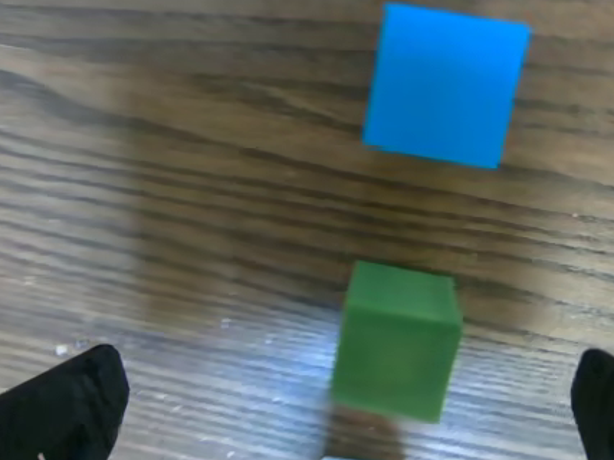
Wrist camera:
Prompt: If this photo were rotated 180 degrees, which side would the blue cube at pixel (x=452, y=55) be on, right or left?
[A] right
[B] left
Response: B

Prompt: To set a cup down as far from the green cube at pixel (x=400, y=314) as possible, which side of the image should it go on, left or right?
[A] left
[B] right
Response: A

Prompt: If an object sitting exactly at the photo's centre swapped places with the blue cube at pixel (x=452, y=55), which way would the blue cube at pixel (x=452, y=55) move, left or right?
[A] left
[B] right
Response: A

